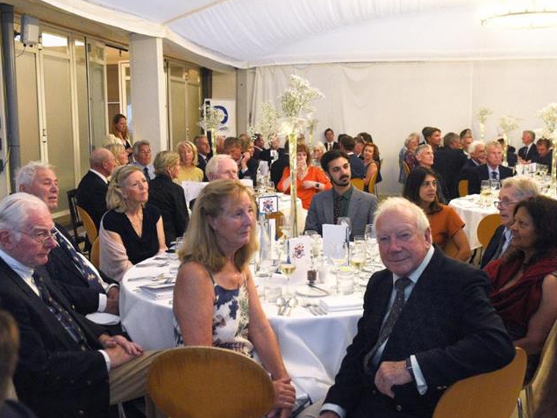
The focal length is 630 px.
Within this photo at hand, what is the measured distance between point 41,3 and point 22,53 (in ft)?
4.55

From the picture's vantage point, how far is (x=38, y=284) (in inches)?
110

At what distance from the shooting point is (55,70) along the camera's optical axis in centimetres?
948

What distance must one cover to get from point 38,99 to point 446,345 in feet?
26.0

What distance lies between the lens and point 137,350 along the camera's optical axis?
296 cm

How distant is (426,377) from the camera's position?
7.39 ft

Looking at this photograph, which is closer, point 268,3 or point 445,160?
point 445,160

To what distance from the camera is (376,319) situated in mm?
2540

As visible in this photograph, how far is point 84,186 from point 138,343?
10.5 ft

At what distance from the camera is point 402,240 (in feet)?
8.10

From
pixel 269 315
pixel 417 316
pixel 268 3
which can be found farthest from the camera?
pixel 268 3

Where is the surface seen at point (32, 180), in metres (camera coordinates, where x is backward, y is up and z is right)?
(-4.30, 0.19, -1.67)

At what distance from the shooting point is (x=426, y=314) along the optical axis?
2364 mm

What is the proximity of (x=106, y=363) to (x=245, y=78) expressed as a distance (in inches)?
552

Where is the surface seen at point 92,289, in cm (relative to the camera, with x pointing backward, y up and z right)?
(-381, -49, -112)

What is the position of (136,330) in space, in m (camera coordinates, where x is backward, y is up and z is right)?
(-3.31, -0.64, -0.75)

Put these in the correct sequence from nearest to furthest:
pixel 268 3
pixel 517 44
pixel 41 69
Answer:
1. pixel 41 69
2. pixel 268 3
3. pixel 517 44

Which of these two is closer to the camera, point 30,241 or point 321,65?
point 30,241

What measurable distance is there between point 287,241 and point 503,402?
1423 millimetres

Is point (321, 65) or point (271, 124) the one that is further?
point (321, 65)

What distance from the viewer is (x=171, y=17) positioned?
9.42m

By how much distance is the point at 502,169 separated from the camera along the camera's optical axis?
314 inches

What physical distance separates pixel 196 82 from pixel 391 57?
4.94m
